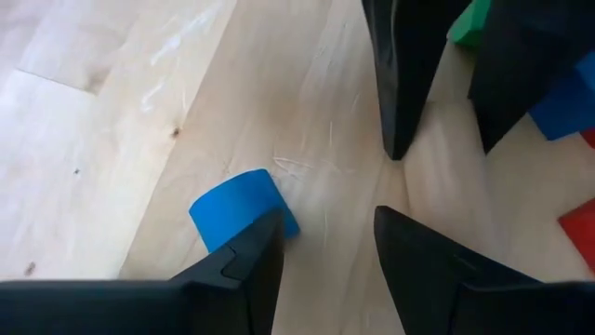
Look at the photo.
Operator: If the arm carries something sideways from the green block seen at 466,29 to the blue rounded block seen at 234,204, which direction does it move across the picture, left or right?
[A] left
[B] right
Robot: A
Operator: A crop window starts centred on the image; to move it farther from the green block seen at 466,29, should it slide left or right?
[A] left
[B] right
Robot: A
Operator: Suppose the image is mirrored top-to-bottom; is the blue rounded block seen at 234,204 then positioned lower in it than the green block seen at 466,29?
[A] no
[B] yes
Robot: A
